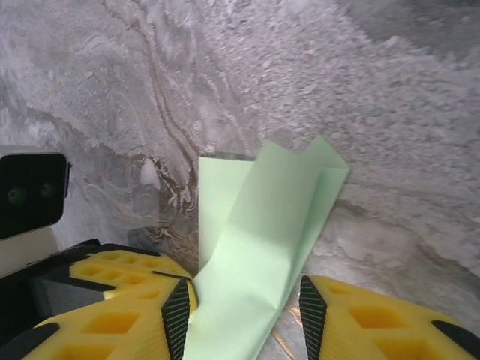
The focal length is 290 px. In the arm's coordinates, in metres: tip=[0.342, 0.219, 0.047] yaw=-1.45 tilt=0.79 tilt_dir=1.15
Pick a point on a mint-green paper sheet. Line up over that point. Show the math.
Mint-green paper sheet: at (265, 206)
Where the gripper would land: (295, 264)
Error right in the image ≈ -0.013 m
Error up in the image ≈ 0.023 m
Image right, in the arm's axes = (cos(yaw), sin(yaw)) = (cos(-1.45), sin(-1.45)) = (0.121, -0.993)
Image up, in the arm's axes = (-sin(yaw), cos(yaw)) = (0.993, 0.121)
Move = error right × image right + error up × image up = -0.013 × (0.121, -0.993) + 0.023 × (0.993, 0.121) = (0.021, 0.016) m
Goal = tip + move = (0.342, 0.219) + (0.021, 0.016) = (0.363, 0.235) m
Distance to move = √(0.021² + 0.016²) = 0.026 m
Lined up to begin with (within 0.02 m)? 0.026 ≥ 0.02, so no
